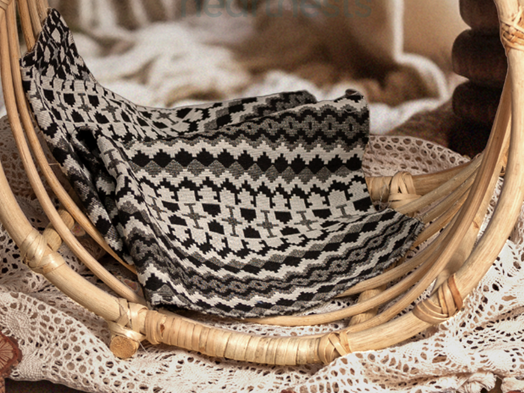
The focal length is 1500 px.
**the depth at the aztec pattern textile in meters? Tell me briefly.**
Roughly 1.11 m.

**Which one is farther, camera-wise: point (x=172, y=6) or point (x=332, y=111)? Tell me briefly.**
Point (x=172, y=6), it's more distant.

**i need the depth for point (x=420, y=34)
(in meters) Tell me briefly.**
About 1.50 m from the camera.

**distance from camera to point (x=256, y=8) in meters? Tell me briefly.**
Somewhere near 1.58 m.

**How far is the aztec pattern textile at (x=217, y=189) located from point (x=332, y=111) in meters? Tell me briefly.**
Best guess: 0.11 m.

